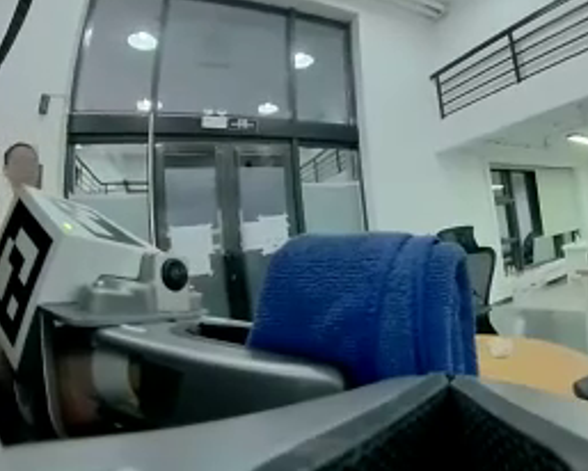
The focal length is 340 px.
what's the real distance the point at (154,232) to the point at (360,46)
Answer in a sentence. The straight-line distance between the point at (154,232) and the point at (360,46) is 3.54 m.
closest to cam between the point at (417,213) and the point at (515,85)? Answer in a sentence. Looking at the point at (417,213) and the point at (515,85), the camera sits closer to the point at (515,85).
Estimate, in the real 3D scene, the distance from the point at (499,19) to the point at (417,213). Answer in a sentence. The distance from the point at (499,19) to the point at (417,213) is 2.96 m.
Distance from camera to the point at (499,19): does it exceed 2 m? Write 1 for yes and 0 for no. 1
